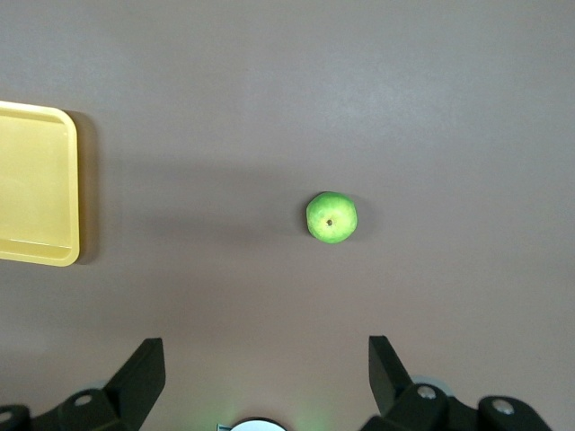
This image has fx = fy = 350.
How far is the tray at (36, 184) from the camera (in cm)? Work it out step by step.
Real span ≈ 26.5 cm
Opposite edges: (43, 107), (43, 264)
Apparent span = 264 − 107 = 157 px
Distance from the camera = focal length × real span ÷ apparent span = 350 × 26.5 ÷ 157 = 59.1 cm
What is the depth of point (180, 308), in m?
0.638
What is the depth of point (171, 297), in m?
0.633
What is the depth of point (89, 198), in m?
0.594
